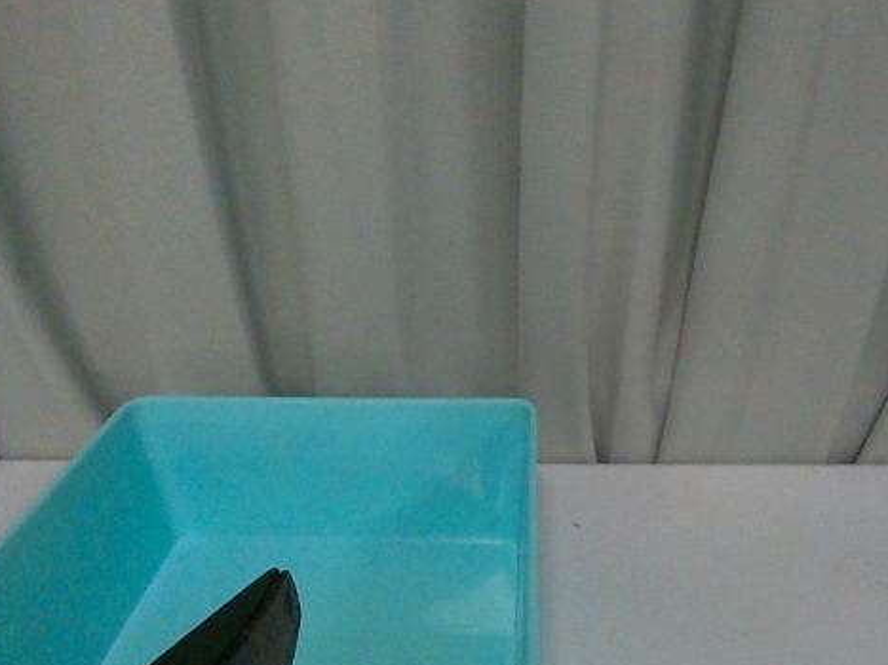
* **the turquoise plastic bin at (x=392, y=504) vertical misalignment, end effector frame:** Down 0.218 m.
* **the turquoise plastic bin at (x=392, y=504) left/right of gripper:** Left.
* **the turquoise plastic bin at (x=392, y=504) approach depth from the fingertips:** 0.310 m.
